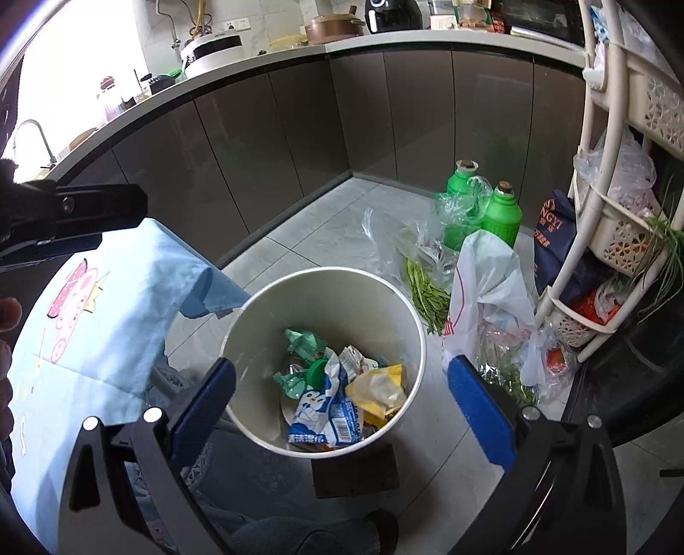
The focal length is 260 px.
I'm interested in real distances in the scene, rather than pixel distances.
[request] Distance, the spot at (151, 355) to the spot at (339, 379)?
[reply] Straight line: 200 mm.
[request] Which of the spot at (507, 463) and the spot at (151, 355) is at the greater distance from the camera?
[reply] The more distant is the spot at (151, 355).
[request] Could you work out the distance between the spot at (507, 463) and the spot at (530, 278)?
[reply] Looks like 962 mm.
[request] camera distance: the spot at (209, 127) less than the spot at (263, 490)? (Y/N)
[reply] N
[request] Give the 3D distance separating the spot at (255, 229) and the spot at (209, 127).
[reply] That's roughly 514 mm.
